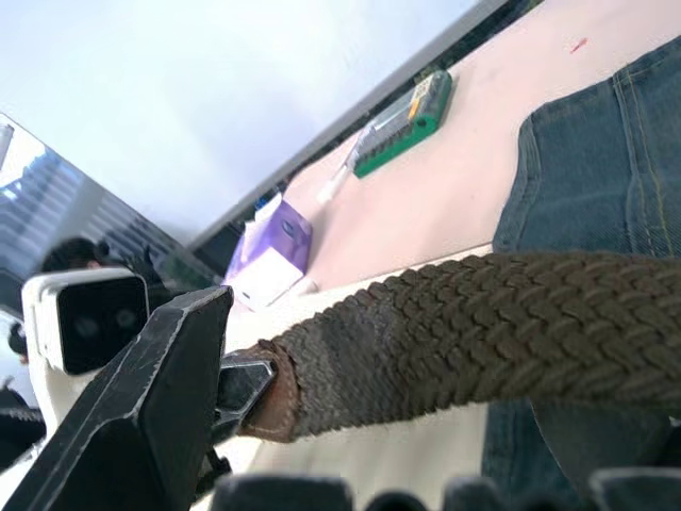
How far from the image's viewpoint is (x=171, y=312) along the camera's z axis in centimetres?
7.8

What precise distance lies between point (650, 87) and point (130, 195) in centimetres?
133.2

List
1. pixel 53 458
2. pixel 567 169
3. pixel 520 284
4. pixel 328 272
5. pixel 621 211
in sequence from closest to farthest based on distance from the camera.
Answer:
pixel 53 458, pixel 520 284, pixel 621 211, pixel 567 169, pixel 328 272

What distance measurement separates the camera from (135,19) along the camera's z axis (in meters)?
0.868

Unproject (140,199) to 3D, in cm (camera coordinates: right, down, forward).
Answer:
(-61.5, -16.7, 128.0)

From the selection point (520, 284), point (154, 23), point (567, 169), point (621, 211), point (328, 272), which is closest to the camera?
point (520, 284)

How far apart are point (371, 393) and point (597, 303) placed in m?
0.049

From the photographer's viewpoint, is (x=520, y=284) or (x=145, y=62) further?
(x=145, y=62)

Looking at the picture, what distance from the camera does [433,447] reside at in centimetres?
21.4

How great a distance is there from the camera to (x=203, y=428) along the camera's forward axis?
73 millimetres

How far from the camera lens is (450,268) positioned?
0.086 metres

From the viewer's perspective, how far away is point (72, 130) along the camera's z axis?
1.137 metres

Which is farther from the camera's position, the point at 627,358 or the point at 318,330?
the point at 318,330

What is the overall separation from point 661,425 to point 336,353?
6.6 centimetres

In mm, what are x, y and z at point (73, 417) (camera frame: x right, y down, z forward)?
(-39, 24, 60)

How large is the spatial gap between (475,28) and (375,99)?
21.5cm

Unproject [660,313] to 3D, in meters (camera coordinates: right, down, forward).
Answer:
(0.052, 0.010, 0.067)

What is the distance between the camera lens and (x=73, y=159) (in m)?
1.219

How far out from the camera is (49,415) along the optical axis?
174mm

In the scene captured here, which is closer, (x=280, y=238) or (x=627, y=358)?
(x=627, y=358)

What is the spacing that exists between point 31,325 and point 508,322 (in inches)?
7.57

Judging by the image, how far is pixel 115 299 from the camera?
18.5 centimetres

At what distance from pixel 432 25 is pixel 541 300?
687mm
